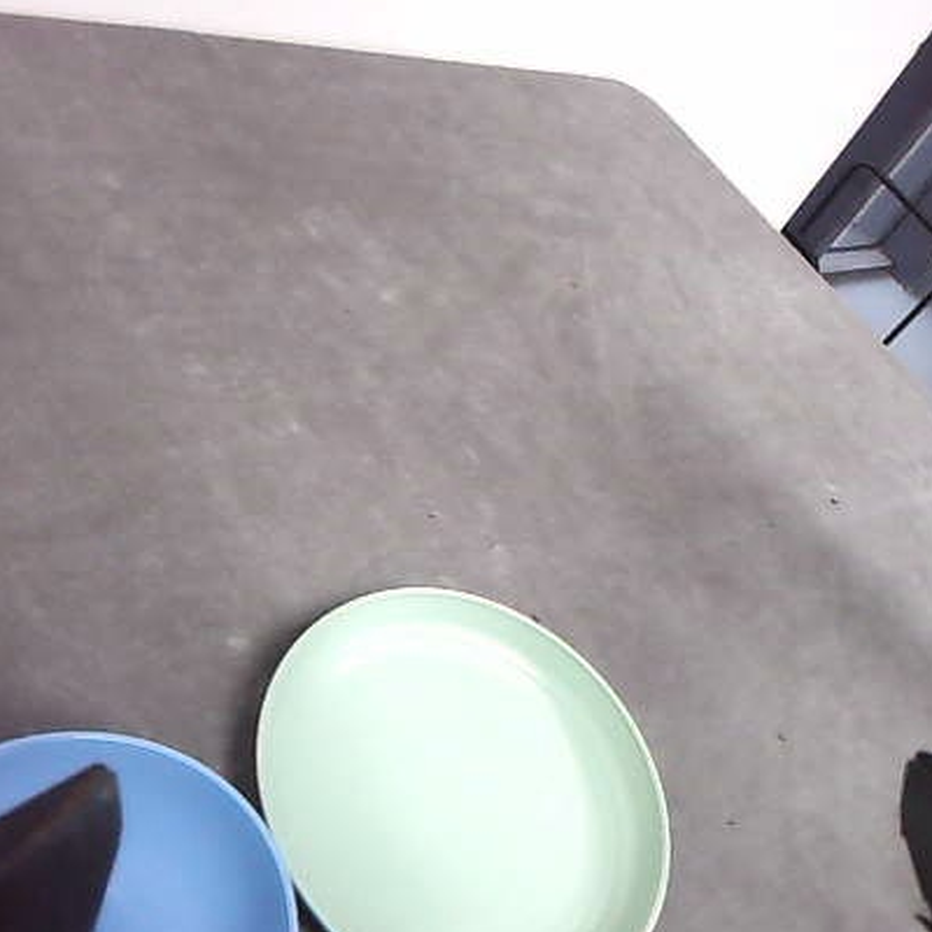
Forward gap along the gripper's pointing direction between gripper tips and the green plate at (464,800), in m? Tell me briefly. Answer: 0.305 meters or so.
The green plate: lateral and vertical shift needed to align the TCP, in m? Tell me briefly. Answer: Jog 0.025 meters to the left and 0.212 meters down.
